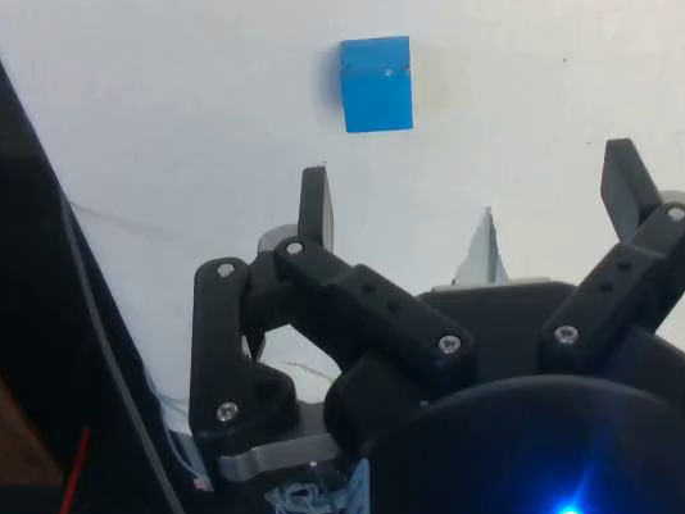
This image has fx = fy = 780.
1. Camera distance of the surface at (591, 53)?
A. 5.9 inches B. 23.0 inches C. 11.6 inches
B. 23.0 inches
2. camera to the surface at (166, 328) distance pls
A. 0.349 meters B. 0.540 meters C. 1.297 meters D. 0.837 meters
D. 0.837 meters
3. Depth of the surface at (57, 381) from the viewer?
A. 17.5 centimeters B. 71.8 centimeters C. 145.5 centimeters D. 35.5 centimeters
C. 145.5 centimeters
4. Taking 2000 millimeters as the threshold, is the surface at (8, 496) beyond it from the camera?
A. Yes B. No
B. No
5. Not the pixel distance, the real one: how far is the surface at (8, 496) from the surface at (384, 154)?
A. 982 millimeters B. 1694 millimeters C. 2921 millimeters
A. 982 millimeters
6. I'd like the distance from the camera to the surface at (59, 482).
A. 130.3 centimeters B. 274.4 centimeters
A. 130.3 centimeters
